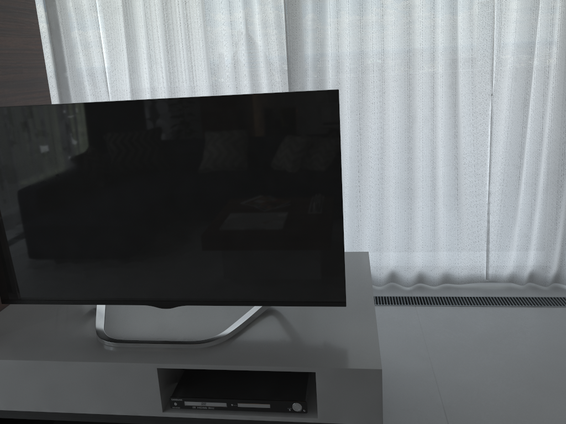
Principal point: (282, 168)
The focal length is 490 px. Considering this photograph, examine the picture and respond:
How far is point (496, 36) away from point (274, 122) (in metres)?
1.68

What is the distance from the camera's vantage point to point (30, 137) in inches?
62.9

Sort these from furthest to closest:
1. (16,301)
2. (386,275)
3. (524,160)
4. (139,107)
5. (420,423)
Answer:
(386,275) → (524,160) → (420,423) → (16,301) → (139,107)

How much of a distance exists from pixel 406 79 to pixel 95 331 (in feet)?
6.36

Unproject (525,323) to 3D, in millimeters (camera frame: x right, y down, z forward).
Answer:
(1238, 793, 2489)

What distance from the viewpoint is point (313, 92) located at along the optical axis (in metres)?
1.45

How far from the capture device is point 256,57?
2.78m

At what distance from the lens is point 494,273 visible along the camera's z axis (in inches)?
113

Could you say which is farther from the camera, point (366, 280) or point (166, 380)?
point (366, 280)

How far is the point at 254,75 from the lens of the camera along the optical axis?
277cm

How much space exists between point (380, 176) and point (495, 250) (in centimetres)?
80

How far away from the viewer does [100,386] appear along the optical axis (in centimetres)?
153

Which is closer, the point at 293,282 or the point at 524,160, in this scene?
the point at 293,282

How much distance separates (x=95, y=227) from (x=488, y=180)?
2.11m

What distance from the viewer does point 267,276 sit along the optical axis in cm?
160

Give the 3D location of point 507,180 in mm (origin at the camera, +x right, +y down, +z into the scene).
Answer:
(1263, 66, 2745)

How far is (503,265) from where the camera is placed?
9.32 ft

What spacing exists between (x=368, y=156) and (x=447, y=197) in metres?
0.51

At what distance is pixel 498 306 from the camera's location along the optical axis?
8.76 feet

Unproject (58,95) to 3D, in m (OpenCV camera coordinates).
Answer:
(-1.37, -0.44, 2.98)

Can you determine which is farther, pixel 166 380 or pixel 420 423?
pixel 420 423

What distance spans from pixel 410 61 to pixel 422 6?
30cm

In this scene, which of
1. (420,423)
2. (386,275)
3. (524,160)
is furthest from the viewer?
(386,275)
